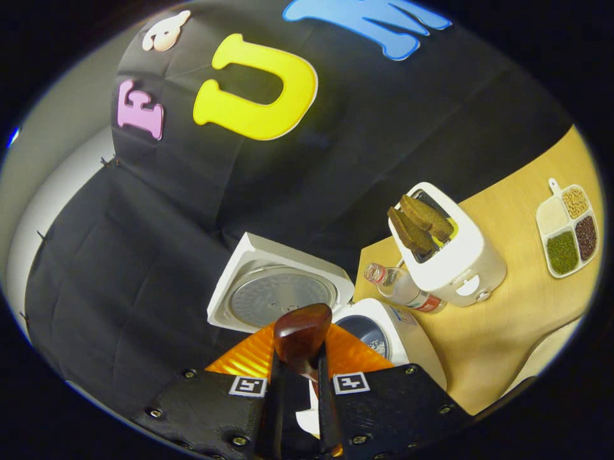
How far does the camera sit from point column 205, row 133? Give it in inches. I'd say 19.8 in.
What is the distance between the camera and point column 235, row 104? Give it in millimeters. I'd estimate 409 mm.
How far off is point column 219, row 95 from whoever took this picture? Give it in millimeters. 389 mm, roughly.
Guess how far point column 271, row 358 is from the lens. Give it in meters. It's roughly 0.085 m from the lens.
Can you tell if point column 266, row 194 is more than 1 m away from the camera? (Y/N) N.
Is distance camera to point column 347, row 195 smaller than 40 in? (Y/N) Y.
